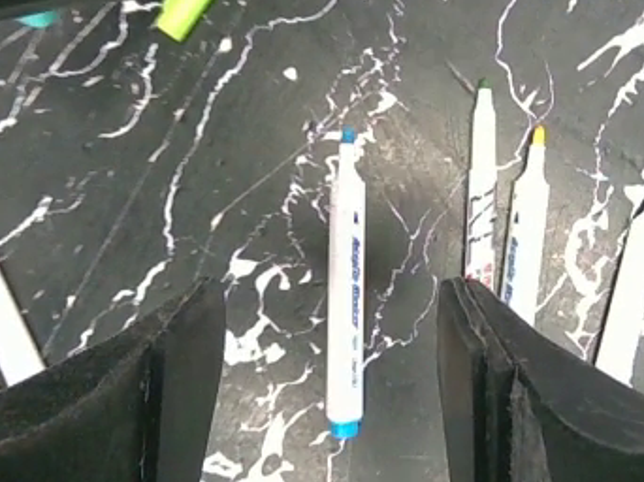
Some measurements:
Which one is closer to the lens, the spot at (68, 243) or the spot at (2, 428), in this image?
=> the spot at (2, 428)
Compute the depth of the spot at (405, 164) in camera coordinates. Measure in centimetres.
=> roughly 27.1 centimetres
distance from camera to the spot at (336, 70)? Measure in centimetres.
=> roughly 27.2 centimetres
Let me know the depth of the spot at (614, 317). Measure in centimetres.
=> roughly 26.0 centimetres
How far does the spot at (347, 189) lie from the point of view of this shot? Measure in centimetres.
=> roughly 26.9 centimetres
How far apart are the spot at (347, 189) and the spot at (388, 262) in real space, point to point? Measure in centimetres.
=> roughly 3.1 centimetres
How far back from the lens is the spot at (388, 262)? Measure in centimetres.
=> roughly 27.3 centimetres
